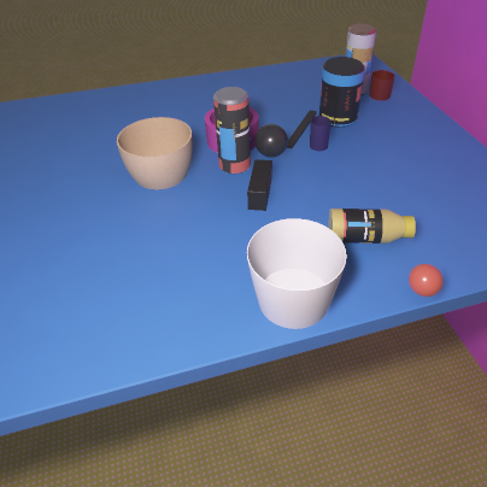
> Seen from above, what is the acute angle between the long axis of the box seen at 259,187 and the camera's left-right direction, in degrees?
81 degrees.
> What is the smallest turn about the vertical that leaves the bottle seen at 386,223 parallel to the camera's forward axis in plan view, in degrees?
84 degrees.
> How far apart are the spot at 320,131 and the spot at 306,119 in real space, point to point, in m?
0.106 m.
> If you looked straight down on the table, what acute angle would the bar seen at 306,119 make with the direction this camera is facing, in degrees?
27 degrees.
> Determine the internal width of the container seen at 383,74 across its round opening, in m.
0.042 m.
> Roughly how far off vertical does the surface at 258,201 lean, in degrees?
0 degrees.
